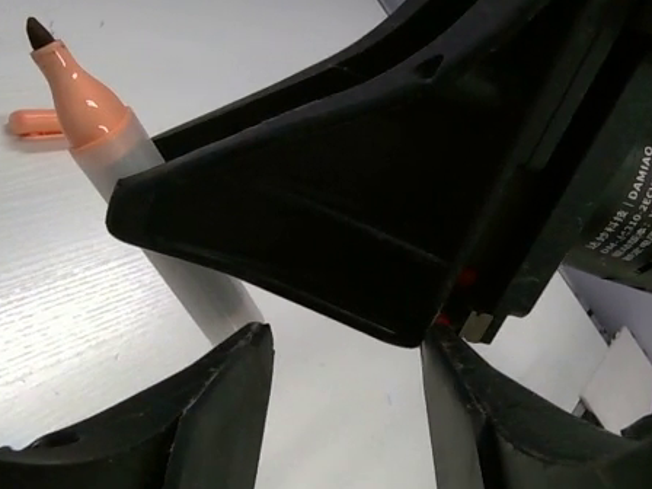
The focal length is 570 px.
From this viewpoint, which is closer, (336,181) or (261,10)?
(336,181)

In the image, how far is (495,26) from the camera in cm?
11.3

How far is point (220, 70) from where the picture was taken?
1.698 feet

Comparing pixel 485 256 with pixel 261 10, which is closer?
pixel 485 256

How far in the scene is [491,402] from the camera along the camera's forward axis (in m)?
0.087

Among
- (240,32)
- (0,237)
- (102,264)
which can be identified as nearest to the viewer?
(0,237)

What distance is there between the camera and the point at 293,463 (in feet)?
1.228

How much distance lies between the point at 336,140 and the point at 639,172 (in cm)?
7.8

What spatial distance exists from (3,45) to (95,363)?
0.230m

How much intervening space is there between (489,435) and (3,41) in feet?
1.445

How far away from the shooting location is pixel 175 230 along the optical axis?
137 mm

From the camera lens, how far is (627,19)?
11.2cm

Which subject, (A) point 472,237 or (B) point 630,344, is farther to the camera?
(B) point 630,344

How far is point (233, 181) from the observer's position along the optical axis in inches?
5.21

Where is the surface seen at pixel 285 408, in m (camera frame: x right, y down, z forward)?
(-0.027, 0.113, 0.392)

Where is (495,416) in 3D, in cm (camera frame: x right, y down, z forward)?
(2.5, 2.5, 8.1)

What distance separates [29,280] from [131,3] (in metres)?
0.271

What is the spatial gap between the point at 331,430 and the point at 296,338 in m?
0.071

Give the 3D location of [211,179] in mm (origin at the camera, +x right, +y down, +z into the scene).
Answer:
(-26, -15, 132)

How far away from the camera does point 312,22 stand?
0.642 meters

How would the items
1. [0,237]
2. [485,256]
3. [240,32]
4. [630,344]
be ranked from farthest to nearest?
[630,344] > [240,32] > [0,237] > [485,256]

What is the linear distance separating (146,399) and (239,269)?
5.1 centimetres

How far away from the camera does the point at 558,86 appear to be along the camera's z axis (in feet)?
0.380
